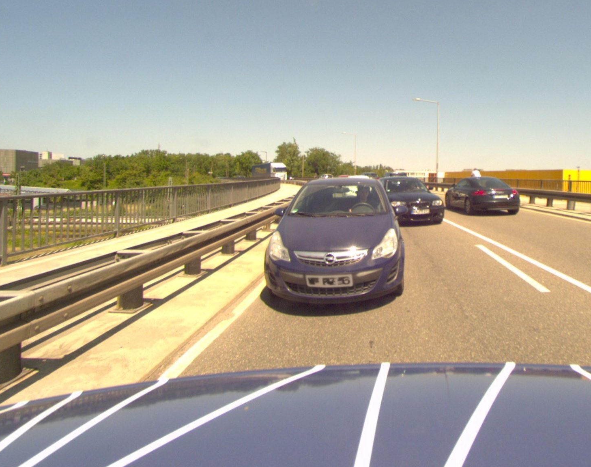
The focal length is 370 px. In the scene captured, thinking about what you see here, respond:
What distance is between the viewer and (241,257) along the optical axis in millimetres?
7495

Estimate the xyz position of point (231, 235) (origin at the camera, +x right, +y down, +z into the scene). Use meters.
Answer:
(-0.91, 0.01, 6.22)

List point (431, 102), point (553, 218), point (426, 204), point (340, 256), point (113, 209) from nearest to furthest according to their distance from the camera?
1. point (340, 256)
2. point (113, 209)
3. point (426, 204)
4. point (553, 218)
5. point (431, 102)

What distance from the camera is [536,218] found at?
35.3ft

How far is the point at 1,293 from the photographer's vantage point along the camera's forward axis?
19.0 ft

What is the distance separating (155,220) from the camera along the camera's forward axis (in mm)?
10129

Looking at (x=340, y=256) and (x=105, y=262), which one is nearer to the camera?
(x=340, y=256)

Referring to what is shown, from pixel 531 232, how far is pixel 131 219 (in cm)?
959

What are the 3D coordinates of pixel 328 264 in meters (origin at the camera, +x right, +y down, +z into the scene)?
(0.38, 0.32, 3.97)

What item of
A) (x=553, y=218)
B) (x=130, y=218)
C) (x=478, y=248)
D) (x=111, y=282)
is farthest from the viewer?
(x=553, y=218)

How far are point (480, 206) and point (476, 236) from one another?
260 cm

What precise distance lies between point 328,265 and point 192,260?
2015 millimetres

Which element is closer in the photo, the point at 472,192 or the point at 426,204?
the point at 426,204

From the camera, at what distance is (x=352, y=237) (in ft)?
14.5

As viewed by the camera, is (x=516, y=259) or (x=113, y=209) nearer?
(x=516, y=259)

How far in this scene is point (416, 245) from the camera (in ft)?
26.7

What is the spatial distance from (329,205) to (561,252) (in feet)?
15.5

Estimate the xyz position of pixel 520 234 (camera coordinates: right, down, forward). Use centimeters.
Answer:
(570, 13, 845)

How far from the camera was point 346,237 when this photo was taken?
14.5 ft

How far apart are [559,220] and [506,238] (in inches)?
153

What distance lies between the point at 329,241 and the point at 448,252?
395cm

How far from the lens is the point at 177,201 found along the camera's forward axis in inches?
436

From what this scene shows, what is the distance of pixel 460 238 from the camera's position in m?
8.56
